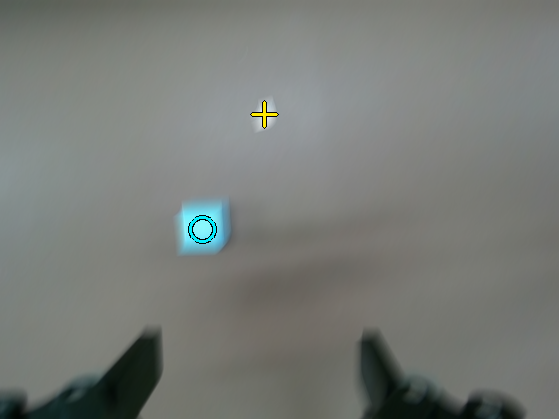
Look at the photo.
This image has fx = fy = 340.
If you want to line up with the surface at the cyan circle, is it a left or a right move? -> left
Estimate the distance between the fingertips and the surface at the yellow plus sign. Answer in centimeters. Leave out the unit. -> 42
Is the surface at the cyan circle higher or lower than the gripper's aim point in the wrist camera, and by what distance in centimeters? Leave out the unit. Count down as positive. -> -1
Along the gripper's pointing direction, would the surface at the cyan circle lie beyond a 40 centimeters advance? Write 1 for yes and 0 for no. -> 0
